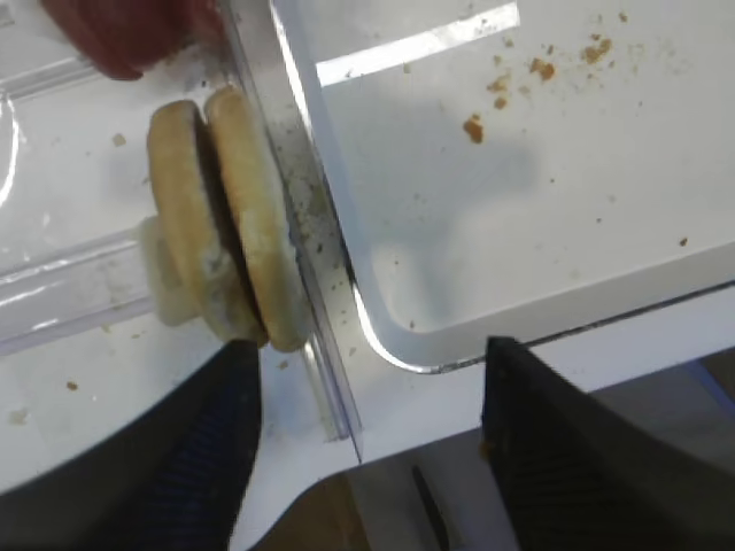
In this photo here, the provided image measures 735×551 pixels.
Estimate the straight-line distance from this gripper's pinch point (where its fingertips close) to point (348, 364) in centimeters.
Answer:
14.1

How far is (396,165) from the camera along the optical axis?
246 mm

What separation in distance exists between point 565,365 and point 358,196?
0.408 ft

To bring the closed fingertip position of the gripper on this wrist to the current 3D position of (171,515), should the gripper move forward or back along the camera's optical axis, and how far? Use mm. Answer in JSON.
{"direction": "back", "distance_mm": 50}

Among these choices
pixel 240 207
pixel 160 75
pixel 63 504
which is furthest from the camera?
pixel 160 75

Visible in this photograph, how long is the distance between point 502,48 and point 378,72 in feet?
0.177

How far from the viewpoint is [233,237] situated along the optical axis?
165 mm

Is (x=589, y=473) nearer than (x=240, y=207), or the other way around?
(x=589, y=473)

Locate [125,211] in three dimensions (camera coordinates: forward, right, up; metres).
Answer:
(0.246, -0.106, 0.016)

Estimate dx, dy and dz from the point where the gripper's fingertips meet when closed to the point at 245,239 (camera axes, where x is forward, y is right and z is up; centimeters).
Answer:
(3.3, -3.5, 3.1)

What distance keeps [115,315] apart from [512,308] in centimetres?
17.8

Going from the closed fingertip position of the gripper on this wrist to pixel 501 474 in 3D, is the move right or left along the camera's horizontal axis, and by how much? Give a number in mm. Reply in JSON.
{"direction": "right", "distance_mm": 24}

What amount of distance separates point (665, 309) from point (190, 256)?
8.49 inches

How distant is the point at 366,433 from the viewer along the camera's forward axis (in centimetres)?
26.4

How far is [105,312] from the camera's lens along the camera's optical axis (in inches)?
9.86

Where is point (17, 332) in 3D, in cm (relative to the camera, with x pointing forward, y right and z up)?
(25.0, -15.4, -3.7)

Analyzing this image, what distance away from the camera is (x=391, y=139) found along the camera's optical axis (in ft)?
0.803

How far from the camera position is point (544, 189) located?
0.823 feet

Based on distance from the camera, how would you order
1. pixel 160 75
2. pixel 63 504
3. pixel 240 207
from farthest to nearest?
pixel 160 75
pixel 240 207
pixel 63 504

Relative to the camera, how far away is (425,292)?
0.254m

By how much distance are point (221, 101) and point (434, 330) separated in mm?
141

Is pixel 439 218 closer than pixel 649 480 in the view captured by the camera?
No

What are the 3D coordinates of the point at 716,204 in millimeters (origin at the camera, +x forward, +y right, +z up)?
(256, 156, 20)

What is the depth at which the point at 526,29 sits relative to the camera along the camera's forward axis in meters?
0.242

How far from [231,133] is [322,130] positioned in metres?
0.089

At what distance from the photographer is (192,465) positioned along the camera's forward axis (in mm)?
79

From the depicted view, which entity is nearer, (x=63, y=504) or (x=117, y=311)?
(x=63, y=504)
